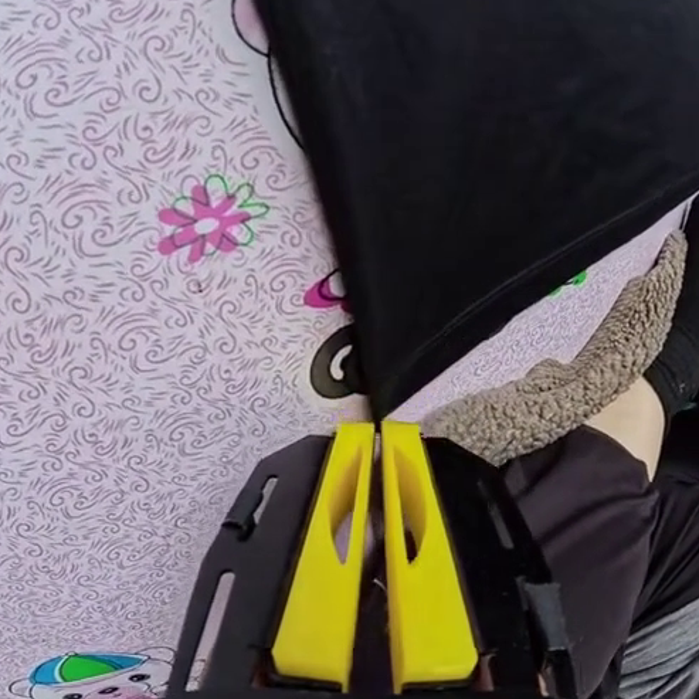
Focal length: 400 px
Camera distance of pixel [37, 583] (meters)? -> 0.127 meters, roughly.
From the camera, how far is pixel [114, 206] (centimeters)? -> The depth is 10.4 centimeters.
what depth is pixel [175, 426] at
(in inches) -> I'd estimate 5.7 inches.
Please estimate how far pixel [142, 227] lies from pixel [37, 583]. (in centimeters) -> It comes to 16.1 centimeters.
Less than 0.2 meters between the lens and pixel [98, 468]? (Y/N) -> Y
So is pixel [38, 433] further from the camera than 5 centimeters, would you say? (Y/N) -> Y
